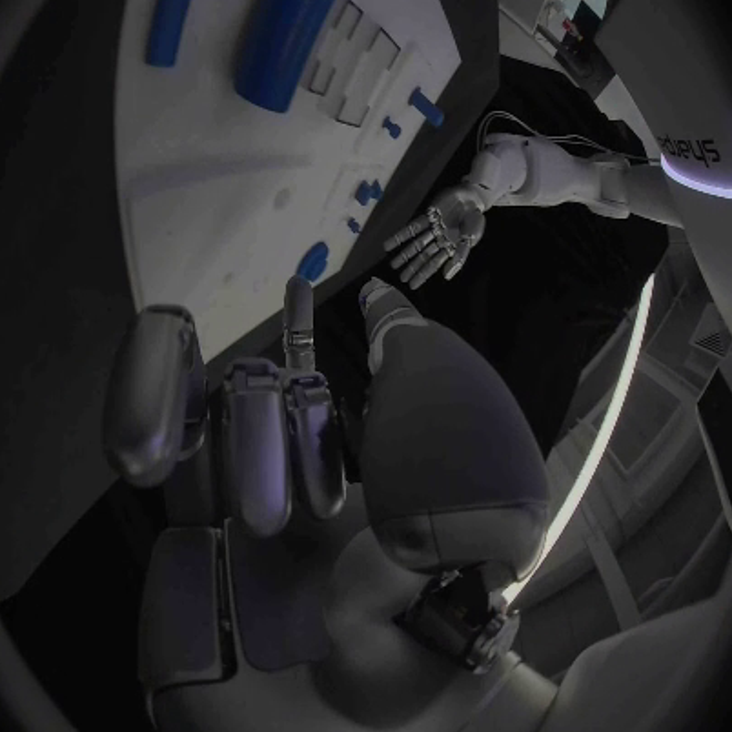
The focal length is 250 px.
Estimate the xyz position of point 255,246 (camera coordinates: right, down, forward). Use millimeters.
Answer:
(-100, -86, 198)

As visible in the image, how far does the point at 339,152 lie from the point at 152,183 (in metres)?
0.182

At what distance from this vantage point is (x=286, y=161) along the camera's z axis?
16.2 cm

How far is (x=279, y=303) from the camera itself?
1.148 feet

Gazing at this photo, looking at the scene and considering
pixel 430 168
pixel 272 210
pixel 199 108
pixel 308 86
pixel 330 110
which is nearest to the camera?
pixel 199 108

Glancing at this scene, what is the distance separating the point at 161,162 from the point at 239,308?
0.185m

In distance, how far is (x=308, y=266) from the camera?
321 mm

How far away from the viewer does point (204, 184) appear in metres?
0.110

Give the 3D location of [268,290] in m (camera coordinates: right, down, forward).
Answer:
(-0.126, -0.078, 0.294)

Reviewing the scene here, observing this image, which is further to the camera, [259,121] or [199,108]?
[259,121]

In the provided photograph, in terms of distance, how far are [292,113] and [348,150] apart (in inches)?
4.00

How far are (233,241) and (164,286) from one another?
0.202 ft

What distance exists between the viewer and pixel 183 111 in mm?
74

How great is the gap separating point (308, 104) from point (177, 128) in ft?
0.329

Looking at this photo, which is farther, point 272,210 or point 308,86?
point 272,210

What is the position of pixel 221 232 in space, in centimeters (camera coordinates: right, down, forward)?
(-10.4, -7.7, 14.6)

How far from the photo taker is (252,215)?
164mm

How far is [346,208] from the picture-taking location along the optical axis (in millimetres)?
318

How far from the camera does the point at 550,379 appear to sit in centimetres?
97.7

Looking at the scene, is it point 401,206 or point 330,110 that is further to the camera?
point 401,206

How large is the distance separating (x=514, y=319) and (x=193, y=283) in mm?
1051

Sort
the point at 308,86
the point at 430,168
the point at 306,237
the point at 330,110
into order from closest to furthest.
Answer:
1. the point at 308,86
2. the point at 330,110
3. the point at 306,237
4. the point at 430,168

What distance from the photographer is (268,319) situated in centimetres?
35.8
